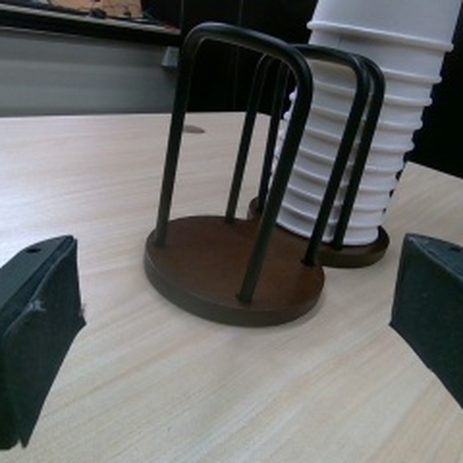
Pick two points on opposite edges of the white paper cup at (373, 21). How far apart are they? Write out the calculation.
True size ≈ 7.9 cm
Opposite edges: (313, 21), (456, 21)
Size in pixels = 456 - 313 = 143 px
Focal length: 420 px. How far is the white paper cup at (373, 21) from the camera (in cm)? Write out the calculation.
Distance from the camera = focal length × true size / size in pixels = 420 × 7.9 / 143 = 23.2 cm
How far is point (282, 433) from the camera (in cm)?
15.8
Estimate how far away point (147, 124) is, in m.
0.566
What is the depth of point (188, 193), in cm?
36.0
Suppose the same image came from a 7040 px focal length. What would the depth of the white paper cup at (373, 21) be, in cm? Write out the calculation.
Distance from the camera = focal length × true size / size in pixels = 7040 × 7.9 / 143 = 388.9 cm
